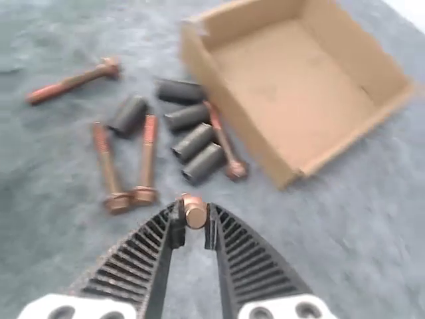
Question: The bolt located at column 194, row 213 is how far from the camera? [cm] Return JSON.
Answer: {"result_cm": 12.6}

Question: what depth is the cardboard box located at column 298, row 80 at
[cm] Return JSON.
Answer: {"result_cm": 30.8}

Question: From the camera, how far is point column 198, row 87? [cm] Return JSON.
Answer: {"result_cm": 26.7}

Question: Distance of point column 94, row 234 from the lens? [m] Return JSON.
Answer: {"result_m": 0.212}

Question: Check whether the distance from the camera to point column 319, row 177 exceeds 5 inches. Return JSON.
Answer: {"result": true}

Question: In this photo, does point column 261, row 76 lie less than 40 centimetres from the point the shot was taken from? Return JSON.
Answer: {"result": true}

